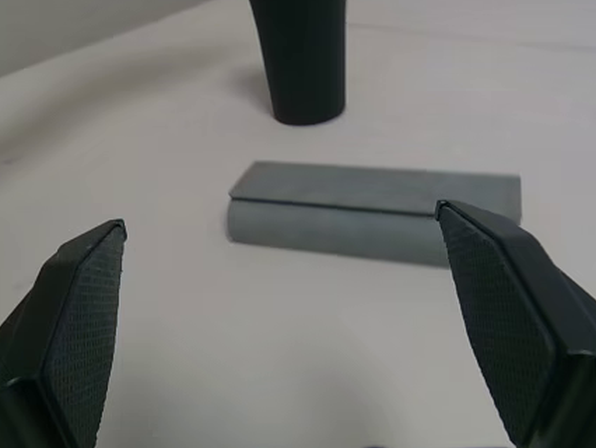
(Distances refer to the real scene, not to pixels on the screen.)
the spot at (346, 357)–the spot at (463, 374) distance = 48 millimetres
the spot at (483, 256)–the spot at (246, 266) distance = 204 millimetres
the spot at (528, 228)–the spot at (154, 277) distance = 205 millimetres
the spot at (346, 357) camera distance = 245 millimetres
